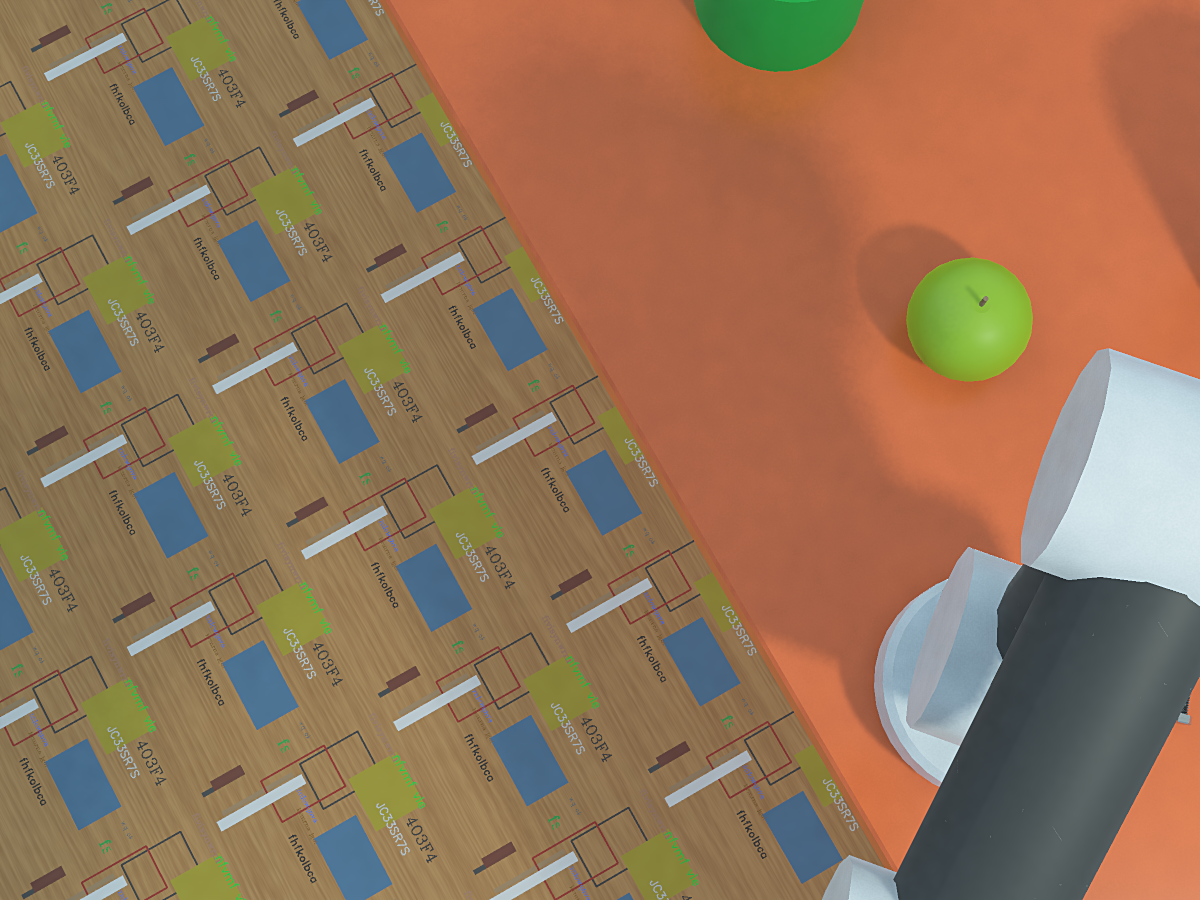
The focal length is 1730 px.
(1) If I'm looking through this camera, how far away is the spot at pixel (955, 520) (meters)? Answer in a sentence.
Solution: The spot at pixel (955, 520) appears at a camera distance of 0.88 meters.
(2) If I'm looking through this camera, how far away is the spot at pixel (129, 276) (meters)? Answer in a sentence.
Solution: The spot at pixel (129, 276) appears at a camera distance of 1.55 meters.
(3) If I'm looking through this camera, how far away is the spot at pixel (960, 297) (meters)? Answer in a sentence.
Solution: The spot at pixel (960, 297) appears at a camera distance of 0.84 meters.
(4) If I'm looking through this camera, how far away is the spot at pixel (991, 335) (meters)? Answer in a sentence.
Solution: The spot at pixel (991, 335) appears at a camera distance of 0.84 meters.
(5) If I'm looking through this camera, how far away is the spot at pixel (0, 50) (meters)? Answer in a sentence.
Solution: The spot at pixel (0, 50) appears at a camera distance of 1.59 meters.
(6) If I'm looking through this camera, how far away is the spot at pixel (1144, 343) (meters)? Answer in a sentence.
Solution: The spot at pixel (1144, 343) appears at a camera distance of 0.90 meters.
